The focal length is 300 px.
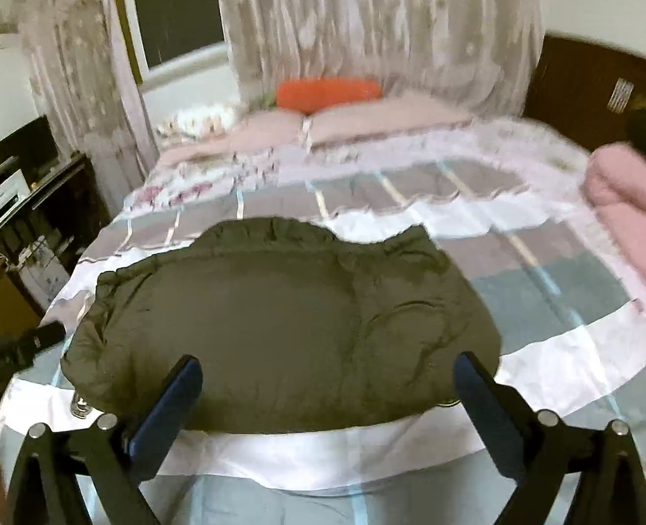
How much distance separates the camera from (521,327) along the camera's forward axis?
0.376 metres

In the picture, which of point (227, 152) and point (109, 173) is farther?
point (109, 173)

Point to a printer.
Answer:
(6, 202)

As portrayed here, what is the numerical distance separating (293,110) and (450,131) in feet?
2.220

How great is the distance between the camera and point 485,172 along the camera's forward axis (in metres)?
0.744

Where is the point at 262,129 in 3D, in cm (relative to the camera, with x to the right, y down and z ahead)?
(-24.5, -53.6, 111.5)

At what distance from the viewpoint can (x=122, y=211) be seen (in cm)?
90.2

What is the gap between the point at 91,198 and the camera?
1.417 metres

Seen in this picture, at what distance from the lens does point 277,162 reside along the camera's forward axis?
0.960m

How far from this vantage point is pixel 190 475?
277 millimetres

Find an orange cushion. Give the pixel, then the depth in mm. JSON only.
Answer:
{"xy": [329, 94], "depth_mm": 1194}

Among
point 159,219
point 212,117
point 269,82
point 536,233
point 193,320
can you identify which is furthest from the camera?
point 269,82

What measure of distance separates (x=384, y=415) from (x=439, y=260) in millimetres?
192

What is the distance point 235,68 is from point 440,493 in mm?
1571

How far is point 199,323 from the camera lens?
312 mm

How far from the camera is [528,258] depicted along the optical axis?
48.0cm

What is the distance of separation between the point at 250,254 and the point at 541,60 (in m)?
1.748

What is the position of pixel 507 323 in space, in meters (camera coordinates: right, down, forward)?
(0.276, 0.091, 0.387)

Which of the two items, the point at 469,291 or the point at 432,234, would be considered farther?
the point at 432,234
